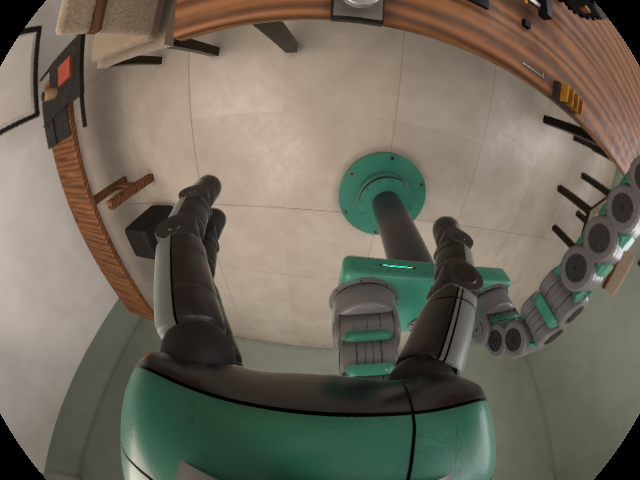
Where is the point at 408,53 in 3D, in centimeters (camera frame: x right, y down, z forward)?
(45.8, -96.6, 77.9)

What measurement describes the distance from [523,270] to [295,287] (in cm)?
234.5

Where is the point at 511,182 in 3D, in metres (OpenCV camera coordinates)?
(1.368, -0.411, 1.108)

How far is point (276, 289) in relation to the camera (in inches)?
73.14

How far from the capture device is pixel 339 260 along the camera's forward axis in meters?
1.61

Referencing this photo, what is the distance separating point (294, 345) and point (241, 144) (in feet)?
7.48

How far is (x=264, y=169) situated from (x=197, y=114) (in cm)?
56.6

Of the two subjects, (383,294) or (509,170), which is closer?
(383,294)

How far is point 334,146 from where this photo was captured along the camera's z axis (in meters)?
1.14

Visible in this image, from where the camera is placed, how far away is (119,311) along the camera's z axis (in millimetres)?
1975

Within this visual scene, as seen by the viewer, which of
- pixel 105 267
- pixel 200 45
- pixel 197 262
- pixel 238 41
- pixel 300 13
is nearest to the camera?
pixel 197 262

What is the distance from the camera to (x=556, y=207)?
113.1 centimetres

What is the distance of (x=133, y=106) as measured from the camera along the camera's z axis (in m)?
0.94

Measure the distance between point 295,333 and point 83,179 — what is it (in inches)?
95.23

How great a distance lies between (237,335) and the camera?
97.56 inches

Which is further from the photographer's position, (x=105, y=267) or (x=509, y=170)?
(x=105, y=267)

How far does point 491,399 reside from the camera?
5.431 feet

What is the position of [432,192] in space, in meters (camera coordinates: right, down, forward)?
(0.711, -0.300, 1.241)

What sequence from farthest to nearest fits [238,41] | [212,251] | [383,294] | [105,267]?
[105,267] > [238,41] > [383,294] > [212,251]

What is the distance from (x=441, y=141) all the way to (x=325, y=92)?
27.83 inches

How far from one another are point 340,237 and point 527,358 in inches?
143.38

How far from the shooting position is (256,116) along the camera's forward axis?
104.8cm

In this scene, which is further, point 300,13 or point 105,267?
point 105,267
